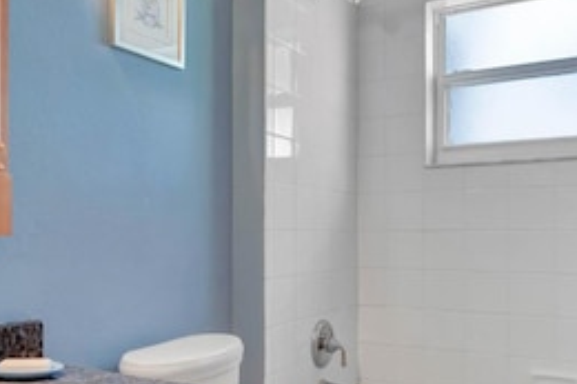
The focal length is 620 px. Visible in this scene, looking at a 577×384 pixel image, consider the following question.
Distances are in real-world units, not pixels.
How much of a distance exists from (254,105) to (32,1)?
77 centimetres

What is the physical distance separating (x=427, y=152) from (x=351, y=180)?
0.31 meters

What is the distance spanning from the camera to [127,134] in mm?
1517

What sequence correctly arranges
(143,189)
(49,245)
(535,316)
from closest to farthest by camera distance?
(49,245)
(143,189)
(535,316)

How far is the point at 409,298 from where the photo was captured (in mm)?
2515

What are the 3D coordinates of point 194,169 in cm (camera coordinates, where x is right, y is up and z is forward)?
(-28, 6, 176)

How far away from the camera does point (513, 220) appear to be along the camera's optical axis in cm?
237

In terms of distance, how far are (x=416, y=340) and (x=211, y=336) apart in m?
1.12

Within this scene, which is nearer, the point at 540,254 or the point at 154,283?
the point at 154,283

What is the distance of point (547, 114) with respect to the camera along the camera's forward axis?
2411 mm

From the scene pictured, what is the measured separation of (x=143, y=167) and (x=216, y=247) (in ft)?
1.30

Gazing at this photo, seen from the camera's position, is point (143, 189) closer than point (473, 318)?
Yes

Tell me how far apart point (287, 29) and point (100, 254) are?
1037 millimetres

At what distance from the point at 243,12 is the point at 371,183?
964 mm

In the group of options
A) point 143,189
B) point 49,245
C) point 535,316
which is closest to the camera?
point 49,245

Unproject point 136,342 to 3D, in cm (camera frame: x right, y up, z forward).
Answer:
(-39, -38, 151)

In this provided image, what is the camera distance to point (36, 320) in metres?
1.23

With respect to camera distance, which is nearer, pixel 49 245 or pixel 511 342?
pixel 49 245

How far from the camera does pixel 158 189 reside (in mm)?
1617

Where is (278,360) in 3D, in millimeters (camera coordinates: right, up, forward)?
(-39, -541, 1947)

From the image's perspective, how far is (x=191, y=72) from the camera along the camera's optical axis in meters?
1.77

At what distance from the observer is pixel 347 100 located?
8.45 feet

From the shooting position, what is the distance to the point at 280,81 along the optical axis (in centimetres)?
202
